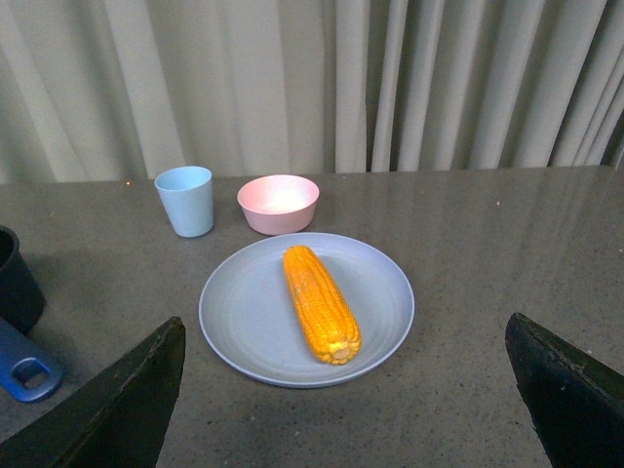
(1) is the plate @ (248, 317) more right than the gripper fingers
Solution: Nope
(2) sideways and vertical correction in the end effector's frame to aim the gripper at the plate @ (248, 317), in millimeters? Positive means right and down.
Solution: (-77, 211)
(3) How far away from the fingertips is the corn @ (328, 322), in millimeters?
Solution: 257
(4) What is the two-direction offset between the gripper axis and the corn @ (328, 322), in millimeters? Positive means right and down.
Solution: (6, 172)
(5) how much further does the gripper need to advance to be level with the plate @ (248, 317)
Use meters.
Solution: 0.241
